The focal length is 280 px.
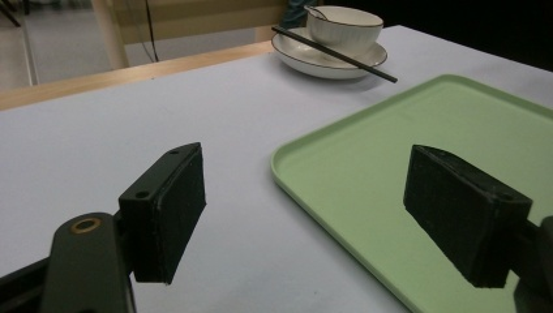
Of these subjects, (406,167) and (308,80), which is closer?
(406,167)

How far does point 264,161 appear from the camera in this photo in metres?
0.274

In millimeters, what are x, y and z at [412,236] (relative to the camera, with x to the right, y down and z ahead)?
(103, 61, 214)

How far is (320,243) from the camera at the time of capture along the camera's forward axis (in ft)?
0.687

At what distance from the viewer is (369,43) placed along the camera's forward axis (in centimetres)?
42.6

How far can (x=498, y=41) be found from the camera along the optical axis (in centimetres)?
67.4

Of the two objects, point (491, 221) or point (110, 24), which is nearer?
point (491, 221)

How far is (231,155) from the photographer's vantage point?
276mm

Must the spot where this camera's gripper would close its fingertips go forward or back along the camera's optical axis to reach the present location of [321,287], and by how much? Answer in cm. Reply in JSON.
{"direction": "forward", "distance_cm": 7.2}

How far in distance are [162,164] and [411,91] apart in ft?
1.282

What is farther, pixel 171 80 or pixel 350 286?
pixel 171 80

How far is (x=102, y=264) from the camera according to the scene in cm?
5.2

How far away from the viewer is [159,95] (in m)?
0.355

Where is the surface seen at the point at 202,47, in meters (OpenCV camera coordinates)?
(-0.493, -0.728, 1.883)

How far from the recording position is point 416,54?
53.5 centimetres

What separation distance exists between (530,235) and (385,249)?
147mm

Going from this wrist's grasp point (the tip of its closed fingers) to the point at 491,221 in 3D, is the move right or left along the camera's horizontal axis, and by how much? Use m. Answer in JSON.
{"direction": "right", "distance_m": 0.041}

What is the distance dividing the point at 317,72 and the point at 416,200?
32.4 centimetres

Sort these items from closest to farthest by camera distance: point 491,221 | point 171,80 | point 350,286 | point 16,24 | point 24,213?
point 491,221 < point 350,286 < point 24,213 < point 171,80 < point 16,24

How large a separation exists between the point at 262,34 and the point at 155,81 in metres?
1.043

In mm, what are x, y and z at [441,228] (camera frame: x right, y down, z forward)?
(49, 21, 83)

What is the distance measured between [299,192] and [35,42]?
2.752 meters

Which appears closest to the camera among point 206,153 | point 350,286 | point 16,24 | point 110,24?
point 350,286

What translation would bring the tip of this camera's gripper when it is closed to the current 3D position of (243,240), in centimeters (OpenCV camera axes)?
(-3.4, 5.9, 9.4)

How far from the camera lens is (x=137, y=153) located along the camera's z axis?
26.9 cm

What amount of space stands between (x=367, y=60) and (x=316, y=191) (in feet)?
0.961

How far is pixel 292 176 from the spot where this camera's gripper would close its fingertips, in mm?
143
